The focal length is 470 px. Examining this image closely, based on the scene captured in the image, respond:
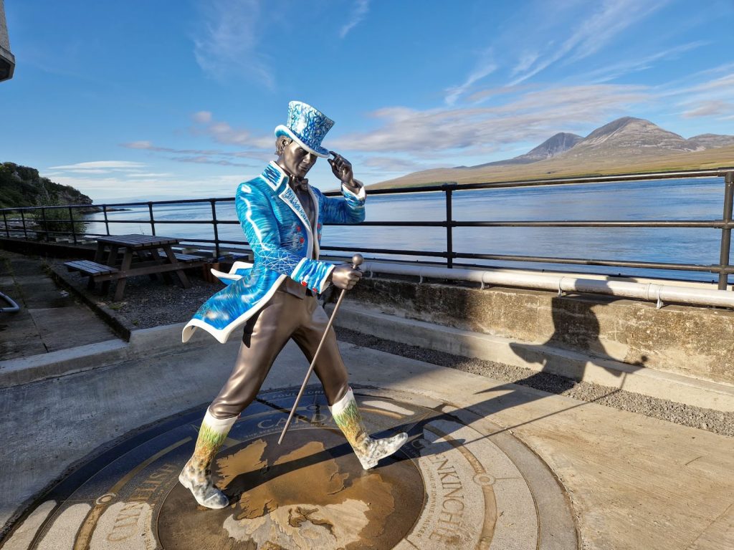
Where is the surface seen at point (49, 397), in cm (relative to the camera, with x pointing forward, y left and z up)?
(349, 237, -92)

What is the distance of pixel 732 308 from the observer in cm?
304

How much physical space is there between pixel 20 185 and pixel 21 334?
157ft

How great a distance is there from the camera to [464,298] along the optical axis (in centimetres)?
421

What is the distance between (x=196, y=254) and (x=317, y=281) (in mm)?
6586

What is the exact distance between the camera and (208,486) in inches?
85.1

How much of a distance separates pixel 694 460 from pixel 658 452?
16 cm

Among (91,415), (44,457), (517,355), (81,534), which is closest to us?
(81,534)

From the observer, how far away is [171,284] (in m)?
7.09

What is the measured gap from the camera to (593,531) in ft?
6.52

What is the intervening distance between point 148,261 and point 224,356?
14.9ft

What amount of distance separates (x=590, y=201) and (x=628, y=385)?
893 inches

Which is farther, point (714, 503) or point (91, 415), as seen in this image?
point (91, 415)

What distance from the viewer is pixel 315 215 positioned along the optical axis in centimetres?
233

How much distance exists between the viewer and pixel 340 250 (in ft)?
18.2

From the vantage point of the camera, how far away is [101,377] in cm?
386

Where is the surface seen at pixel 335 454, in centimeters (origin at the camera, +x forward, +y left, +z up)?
(261, 17, -101)

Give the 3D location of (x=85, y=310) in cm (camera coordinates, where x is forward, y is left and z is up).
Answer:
(613, 369, -47)

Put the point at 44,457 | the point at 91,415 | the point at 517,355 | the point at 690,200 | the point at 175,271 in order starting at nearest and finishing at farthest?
1. the point at 44,457
2. the point at 91,415
3. the point at 517,355
4. the point at 175,271
5. the point at 690,200

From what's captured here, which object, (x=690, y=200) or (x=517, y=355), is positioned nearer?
(x=517, y=355)

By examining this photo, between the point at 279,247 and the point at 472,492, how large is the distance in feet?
4.81

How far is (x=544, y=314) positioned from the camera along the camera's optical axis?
12.3 ft

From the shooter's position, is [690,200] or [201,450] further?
[690,200]
